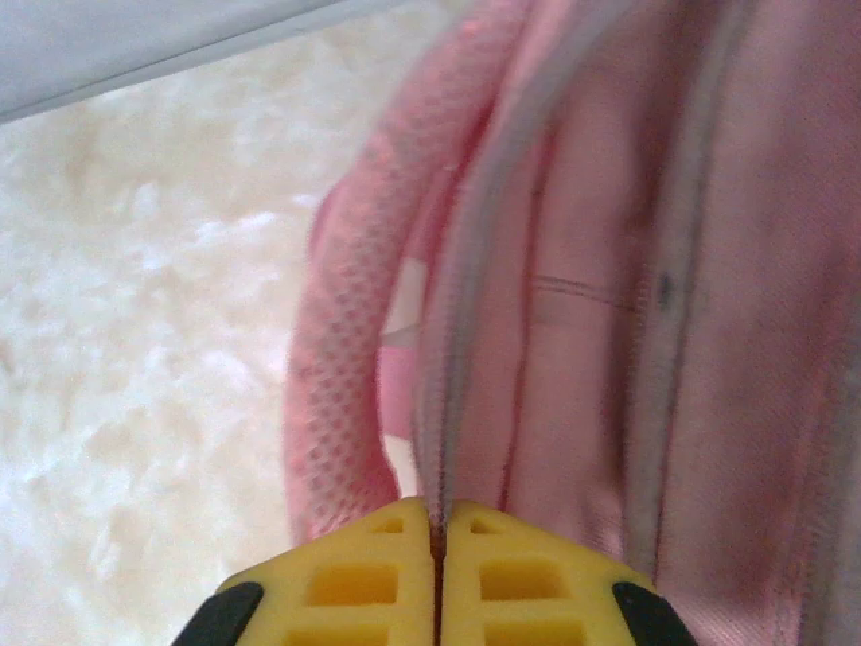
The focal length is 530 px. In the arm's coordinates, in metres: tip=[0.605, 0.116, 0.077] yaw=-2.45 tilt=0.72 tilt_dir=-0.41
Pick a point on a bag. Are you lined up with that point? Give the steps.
Bag: pixel (587, 242)
Where the gripper would land, going straight down: (493, 498)
Error right in the image ≈ 0.025 m
Error up in the image ≈ 0.063 m
Image right, in the arm's axes = (cos(yaw), sin(yaw)) = (cos(-2.45), sin(-2.45)) = (-0.770, -0.638)
Image up, in the arm's axes = (-sin(yaw), cos(yaw)) = (0.638, -0.770)
Move = error right × image right + error up × image up = 0.025 × (-0.770, -0.638) + 0.063 × (0.638, -0.770) = (0.021, -0.064) m
Goal = tip + move = (0.605, 0.116) + (0.021, -0.064) = (0.626, 0.052) m
Length of the move = √(0.021² + (-0.064)²) = 0.067 m
Lined up (within 0.02 m)? 0.067 ≥ 0.02, so no
